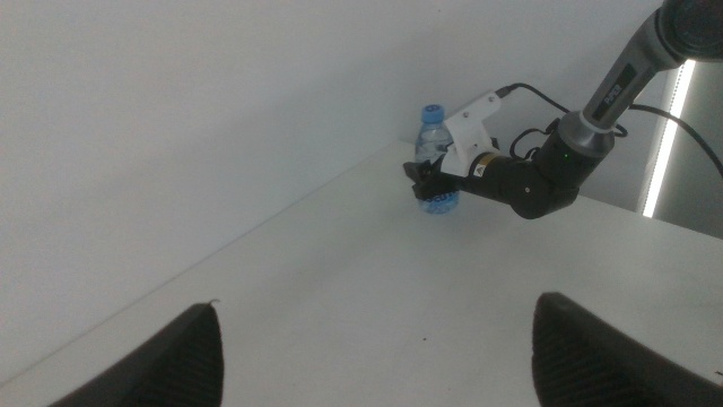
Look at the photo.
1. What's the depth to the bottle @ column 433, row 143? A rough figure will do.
Roughly 70 cm
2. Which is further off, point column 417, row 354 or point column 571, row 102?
Point column 571, row 102
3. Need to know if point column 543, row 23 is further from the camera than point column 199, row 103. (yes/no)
Yes
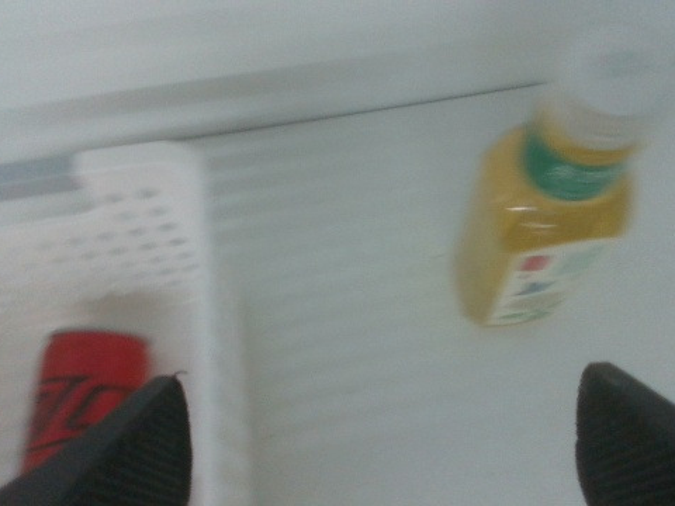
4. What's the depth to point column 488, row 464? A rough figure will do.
Roughly 35 cm
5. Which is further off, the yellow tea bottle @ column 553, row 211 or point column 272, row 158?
Point column 272, row 158
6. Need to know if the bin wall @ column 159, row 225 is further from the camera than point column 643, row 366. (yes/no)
No
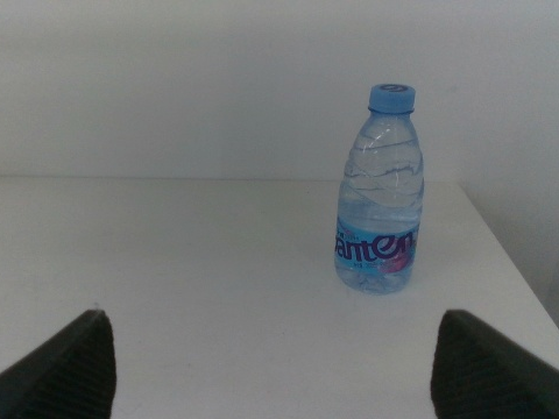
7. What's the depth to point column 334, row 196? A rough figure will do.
Roughly 62 cm
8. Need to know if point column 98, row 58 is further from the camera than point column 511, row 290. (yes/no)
Yes
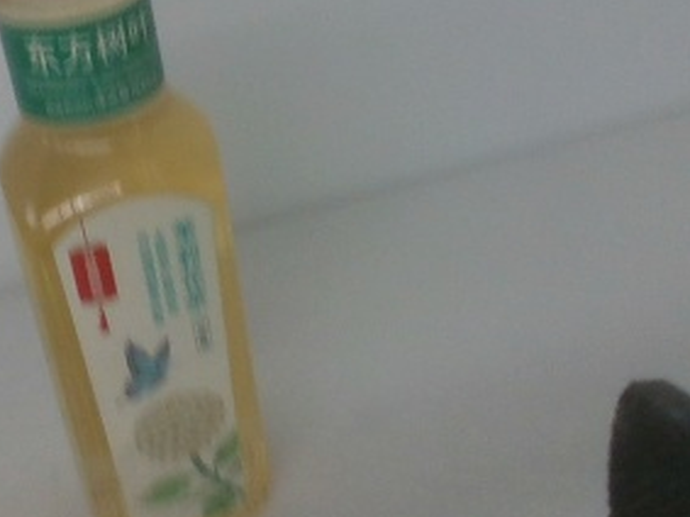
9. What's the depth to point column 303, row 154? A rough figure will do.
Roughly 51 cm
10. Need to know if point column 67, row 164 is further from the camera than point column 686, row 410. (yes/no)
Yes
